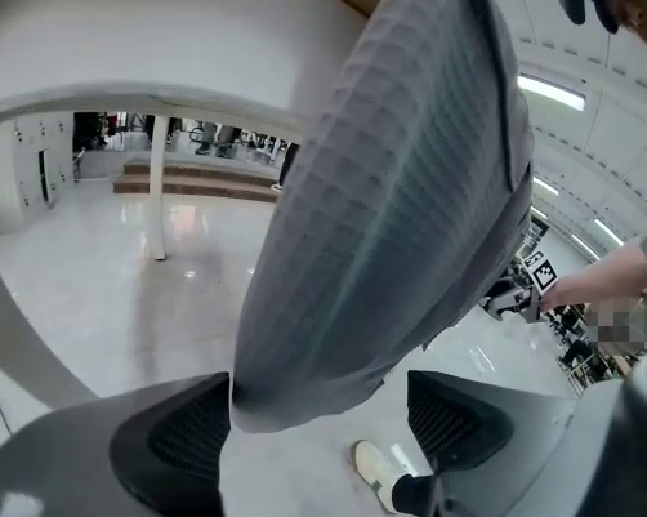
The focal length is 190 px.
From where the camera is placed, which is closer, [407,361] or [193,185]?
[407,361]

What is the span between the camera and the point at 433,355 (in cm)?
102.1

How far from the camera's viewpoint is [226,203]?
174.8 centimetres

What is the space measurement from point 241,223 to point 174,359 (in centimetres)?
117.9

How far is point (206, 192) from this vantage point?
5.857 ft

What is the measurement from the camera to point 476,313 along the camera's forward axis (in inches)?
68.84

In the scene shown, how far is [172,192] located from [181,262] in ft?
3.905

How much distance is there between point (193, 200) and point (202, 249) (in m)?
0.832

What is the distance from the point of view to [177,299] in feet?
2.361

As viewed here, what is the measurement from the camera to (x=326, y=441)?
0.474 m

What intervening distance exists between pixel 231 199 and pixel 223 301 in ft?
4.611

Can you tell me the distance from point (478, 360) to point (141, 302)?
6.866 ft

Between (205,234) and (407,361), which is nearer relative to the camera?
(407,361)

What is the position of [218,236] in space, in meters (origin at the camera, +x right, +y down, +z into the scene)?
(-0.717, -0.162, 1.246)

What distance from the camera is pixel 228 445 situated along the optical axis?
373 millimetres

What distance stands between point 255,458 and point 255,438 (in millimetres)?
58

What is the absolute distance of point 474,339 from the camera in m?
1.323

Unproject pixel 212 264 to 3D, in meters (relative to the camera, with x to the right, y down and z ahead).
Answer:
(-0.619, 0.026, 0.997)

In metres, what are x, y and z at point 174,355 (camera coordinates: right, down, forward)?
(-0.526, 0.328, 0.531)

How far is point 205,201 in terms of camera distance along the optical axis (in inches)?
64.13

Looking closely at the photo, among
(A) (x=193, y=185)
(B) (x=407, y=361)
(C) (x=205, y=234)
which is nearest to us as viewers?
(B) (x=407, y=361)

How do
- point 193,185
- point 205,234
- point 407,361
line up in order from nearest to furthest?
point 407,361 < point 205,234 < point 193,185
